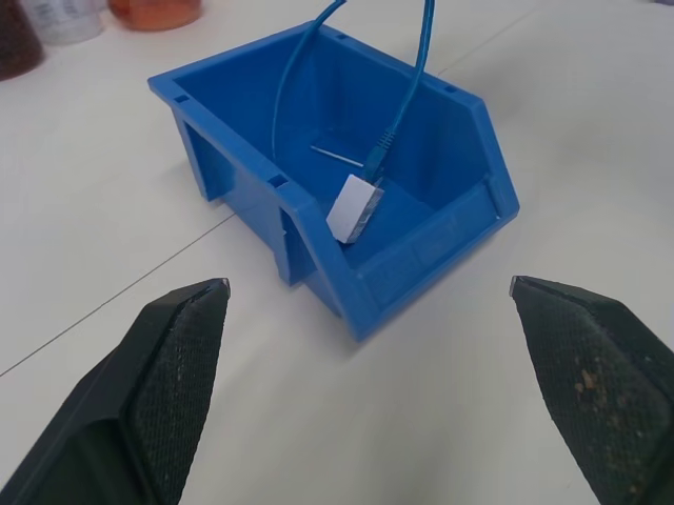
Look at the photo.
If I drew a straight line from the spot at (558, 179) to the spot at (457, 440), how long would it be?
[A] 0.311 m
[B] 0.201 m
B

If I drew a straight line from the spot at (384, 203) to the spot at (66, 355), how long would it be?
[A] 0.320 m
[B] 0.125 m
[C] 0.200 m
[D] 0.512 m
C

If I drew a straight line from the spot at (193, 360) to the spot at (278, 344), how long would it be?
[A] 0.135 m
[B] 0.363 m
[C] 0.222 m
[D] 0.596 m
A

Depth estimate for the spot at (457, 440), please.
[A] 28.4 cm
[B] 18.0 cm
B

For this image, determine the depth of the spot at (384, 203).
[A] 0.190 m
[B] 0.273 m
B

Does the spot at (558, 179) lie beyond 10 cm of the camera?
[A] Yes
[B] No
A

